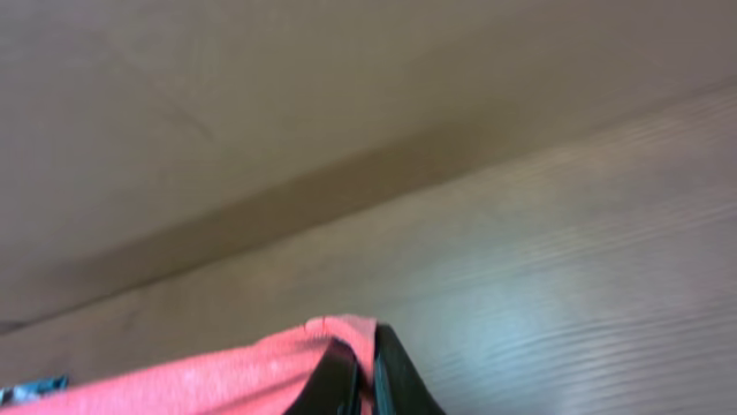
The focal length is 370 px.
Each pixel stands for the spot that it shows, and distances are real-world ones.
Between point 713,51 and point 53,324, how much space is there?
4.142 feet

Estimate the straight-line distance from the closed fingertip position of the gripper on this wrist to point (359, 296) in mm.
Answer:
485

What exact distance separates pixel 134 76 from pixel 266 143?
6.07 inches

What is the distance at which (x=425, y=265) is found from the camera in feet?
1.803

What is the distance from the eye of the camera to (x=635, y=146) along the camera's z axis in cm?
50.7

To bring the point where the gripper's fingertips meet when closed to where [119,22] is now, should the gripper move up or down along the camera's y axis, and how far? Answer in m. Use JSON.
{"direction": "up", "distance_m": 0.188}

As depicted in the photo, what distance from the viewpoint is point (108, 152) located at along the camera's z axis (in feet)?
1.421

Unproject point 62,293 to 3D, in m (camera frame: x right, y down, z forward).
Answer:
(-0.607, 0.175, 0.742)

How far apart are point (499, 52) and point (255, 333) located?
54.0 cm

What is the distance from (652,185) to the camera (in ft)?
1.569

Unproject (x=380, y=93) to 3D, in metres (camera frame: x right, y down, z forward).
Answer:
(0.018, -0.127, 0.424)

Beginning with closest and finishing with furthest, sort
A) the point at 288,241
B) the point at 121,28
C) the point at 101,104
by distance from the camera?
the point at 121,28 < the point at 101,104 < the point at 288,241

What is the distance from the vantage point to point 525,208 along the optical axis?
0.529 m

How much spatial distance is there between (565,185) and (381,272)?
29.2cm

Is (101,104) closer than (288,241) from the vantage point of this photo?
Yes

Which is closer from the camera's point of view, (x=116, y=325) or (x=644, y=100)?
(x=644, y=100)

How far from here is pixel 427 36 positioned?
0.370m

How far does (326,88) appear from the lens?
1.327ft

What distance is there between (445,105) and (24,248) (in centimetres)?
67.1

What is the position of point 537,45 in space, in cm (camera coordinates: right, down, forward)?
(18.6, -17.3, 40.1)

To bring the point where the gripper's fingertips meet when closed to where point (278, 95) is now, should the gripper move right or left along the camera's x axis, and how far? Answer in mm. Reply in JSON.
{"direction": "left", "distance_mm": 94}

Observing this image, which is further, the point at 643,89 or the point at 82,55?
the point at 643,89

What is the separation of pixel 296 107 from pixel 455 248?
11.69 inches

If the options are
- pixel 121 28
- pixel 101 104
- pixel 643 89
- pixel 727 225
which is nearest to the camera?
pixel 121 28

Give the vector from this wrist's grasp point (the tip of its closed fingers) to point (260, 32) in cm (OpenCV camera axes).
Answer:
(-9.5, -19.2, 24.3)

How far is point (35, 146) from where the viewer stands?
1.343 ft

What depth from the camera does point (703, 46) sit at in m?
0.439
